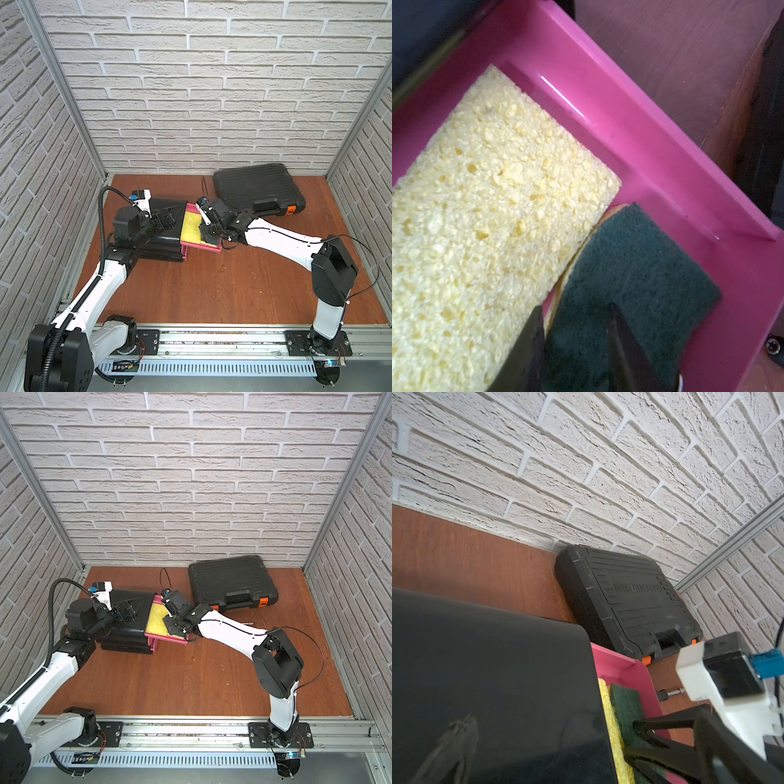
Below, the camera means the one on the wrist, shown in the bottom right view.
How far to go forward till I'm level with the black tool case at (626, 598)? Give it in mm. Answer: 353 millimetres
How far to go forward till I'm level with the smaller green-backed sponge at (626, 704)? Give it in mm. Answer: 115 millimetres
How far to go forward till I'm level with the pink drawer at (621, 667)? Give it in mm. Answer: 162 millimetres
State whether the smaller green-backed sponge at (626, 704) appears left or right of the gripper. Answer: right
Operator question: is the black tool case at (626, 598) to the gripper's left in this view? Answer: no
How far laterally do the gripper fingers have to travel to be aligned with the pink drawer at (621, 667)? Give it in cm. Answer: 4.5 centimetres right
